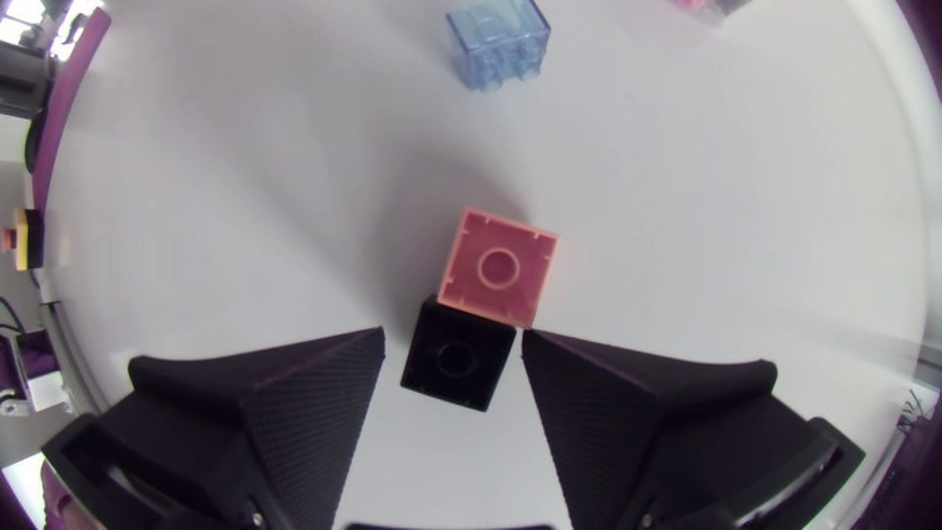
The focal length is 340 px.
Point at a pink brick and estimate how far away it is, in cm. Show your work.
Pixel: (502, 249)
Edges: (483, 317), (512, 221)
Span in the image = sqrt((512 - 483)**2 + (317 - 221)**2) = 100 px
Real span ~ 3.2 cm
Distance = focal length * real span / span in the image = 340 * 3.2 / 100 = 10.9 cm
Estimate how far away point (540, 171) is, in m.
0.124
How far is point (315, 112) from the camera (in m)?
0.131
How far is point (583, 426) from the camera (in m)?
0.070
